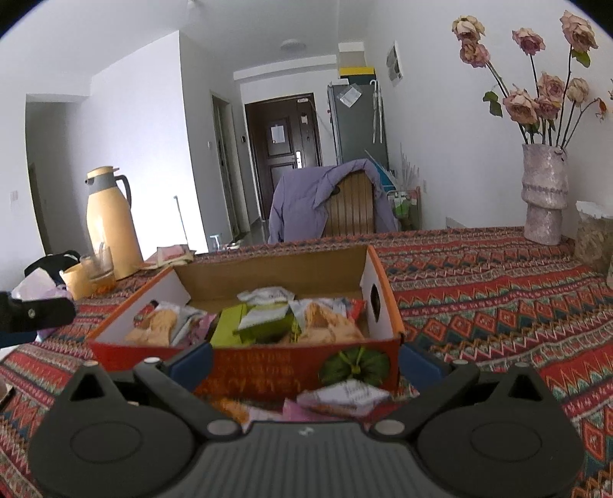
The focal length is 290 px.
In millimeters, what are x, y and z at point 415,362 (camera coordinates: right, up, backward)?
(44, -35, -108)

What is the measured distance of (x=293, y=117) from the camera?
4.195 metres

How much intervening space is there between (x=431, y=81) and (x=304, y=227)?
3.741ft

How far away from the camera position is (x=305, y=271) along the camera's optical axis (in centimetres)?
42.4

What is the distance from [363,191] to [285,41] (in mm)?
3157

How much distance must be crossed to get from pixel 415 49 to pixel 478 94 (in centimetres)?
82.5

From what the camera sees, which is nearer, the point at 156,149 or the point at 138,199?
the point at 156,149

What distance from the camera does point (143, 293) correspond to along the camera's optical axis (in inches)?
14.05

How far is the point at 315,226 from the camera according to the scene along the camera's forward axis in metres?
1.229

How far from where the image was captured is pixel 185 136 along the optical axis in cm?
239.3

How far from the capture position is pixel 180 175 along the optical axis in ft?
8.352

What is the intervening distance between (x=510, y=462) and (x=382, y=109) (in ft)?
10.492

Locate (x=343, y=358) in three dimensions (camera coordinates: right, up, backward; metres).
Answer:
(0.027, -0.062, -0.210)

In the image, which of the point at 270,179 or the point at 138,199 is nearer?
the point at 138,199

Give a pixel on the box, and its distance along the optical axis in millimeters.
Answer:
[268, 368], 220 millimeters

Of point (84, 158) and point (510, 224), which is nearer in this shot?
point (510, 224)

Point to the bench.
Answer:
(498, 307)

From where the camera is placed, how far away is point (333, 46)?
2993 millimetres

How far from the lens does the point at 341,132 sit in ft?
9.044
